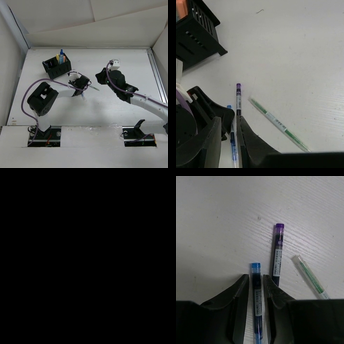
Looking through the camera, the orange marker at 181,5 is about 36.7 centimetres away.
The blue pen at 233,145 appears at a camera distance of 35.7 centimetres.
Of point 261,8 and point 232,124, the one nearer the lens is point 232,124.
The estimated depth of point 331,6 from the camera is 40.3 centimetres.
Of point 238,0 and point 312,100, the camera is closer to point 312,100.
